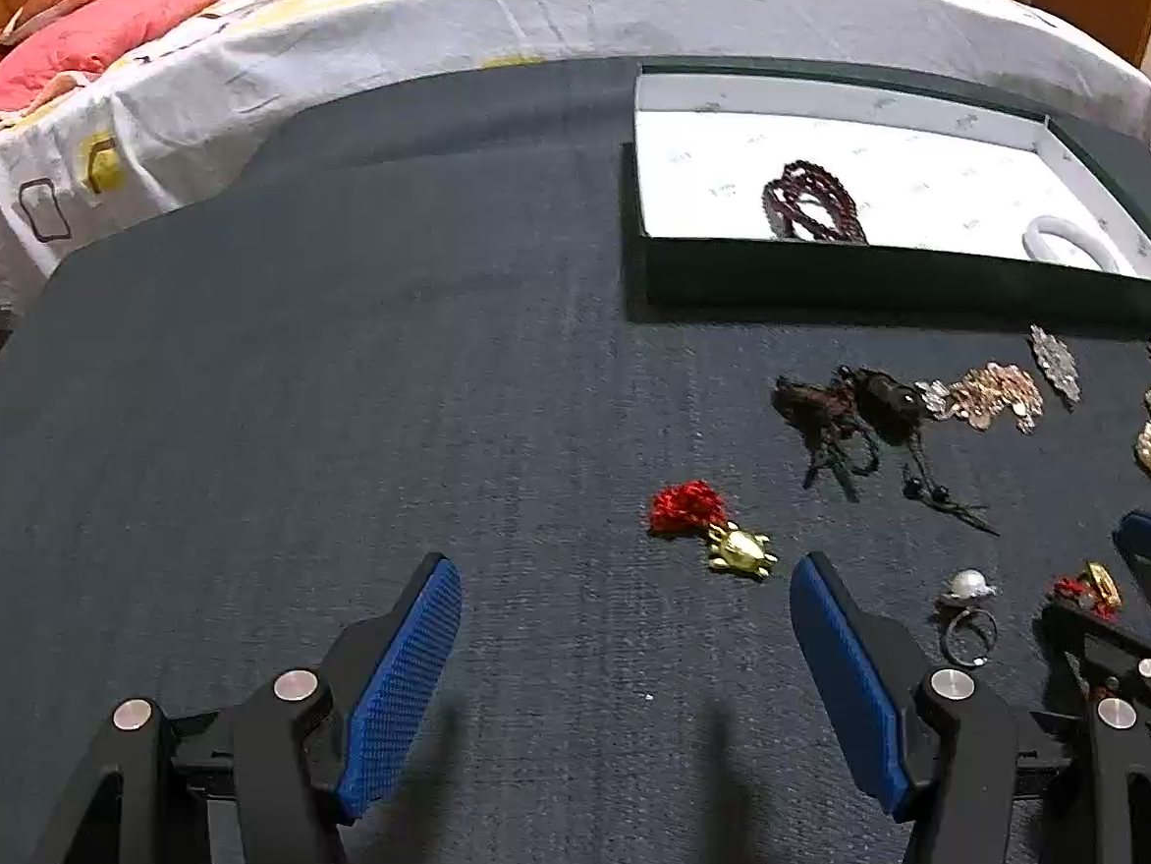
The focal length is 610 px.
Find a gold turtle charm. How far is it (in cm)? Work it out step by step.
Pixel: (733, 547)
Opposite edges: (709, 543), (776, 556)
Apparent size = √((776 − 709)² + (556 − 543)²) = 68 px
True size ≈ 2.1 cm
Depth = focal length × true size ÷ apparent size = 610 × 2.1 ÷ 68 = 18.8 cm
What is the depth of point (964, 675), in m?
0.073
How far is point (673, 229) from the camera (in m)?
0.283
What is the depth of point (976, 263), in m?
0.223
